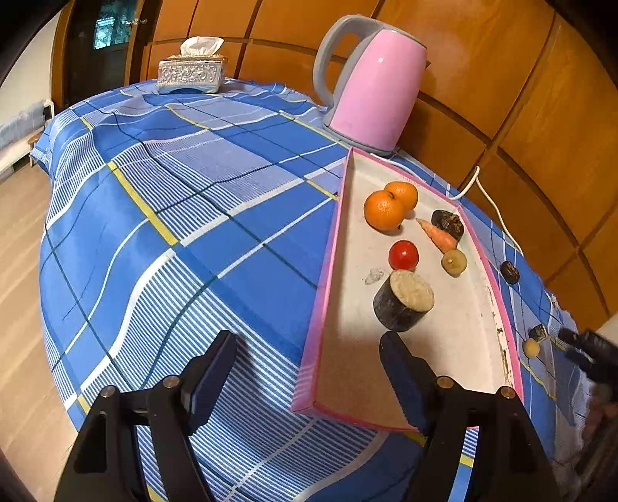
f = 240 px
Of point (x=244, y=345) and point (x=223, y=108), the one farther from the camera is point (x=223, y=108).
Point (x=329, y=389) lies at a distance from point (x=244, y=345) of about 5.2 centimeters.
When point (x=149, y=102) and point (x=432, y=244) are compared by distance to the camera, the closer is point (x=432, y=244).
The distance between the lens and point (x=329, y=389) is 11.5 centimeters.
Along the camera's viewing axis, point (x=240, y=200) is 19.1 centimeters out.
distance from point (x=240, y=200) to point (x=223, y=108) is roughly 31.2 centimeters
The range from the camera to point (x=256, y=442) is 10.1 centimeters.
